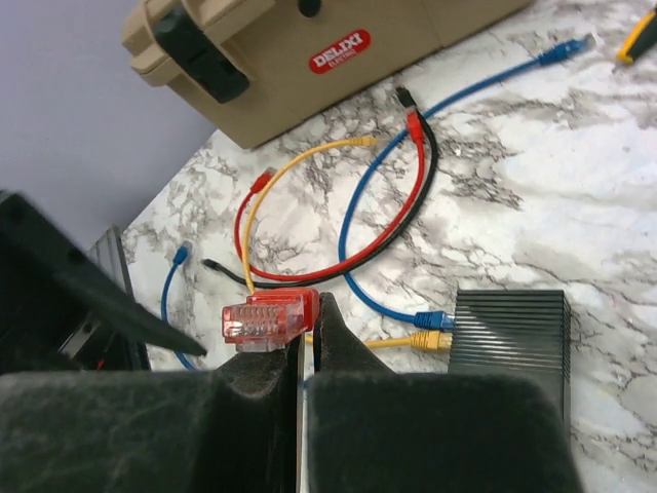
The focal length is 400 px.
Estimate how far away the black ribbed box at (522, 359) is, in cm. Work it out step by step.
Physical span: about 6.7 cm
Endpoints: (450, 358), (569, 360)
Apparent span = sqrt((569 - 450)^2 + (360 - 358)^2) = 119 px
Distance from the camera = focal length * physical span / apparent span = 400 * 6.7 / 119 = 22.5 cm
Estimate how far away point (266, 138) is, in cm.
56.9
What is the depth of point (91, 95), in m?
0.637
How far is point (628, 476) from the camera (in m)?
0.203
